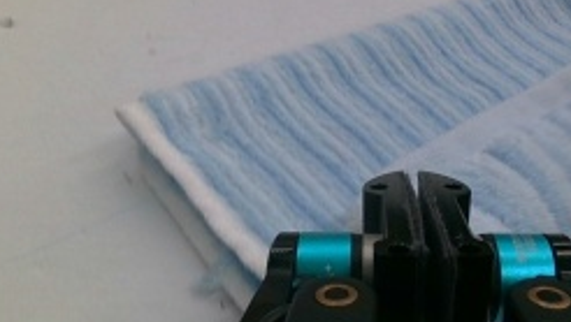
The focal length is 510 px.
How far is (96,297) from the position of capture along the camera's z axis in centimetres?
14.4

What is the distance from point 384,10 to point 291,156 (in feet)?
0.439

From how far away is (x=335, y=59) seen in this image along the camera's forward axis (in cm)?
21.6

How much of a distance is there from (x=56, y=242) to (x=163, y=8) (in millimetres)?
135

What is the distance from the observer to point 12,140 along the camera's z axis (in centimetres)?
18.3

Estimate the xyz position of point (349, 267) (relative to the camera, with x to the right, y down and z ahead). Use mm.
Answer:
(11, 18, 83)

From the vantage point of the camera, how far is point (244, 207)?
0.528 feet

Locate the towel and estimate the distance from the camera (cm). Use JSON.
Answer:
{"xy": [567, 147], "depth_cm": 16.2}

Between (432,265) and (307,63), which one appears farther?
(307,63)

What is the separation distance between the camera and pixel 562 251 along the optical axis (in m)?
0.076

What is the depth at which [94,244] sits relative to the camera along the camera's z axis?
0.511 feet

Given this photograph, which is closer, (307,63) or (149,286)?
(149,286)

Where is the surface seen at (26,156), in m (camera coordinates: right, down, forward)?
(-0.083, -0.001, 0.178)

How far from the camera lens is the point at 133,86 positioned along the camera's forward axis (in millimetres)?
208

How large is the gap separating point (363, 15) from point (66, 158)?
0.532ft

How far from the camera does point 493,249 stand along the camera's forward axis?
7.5 cm

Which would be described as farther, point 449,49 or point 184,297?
point 449,49

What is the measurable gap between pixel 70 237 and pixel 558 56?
236 millimetres
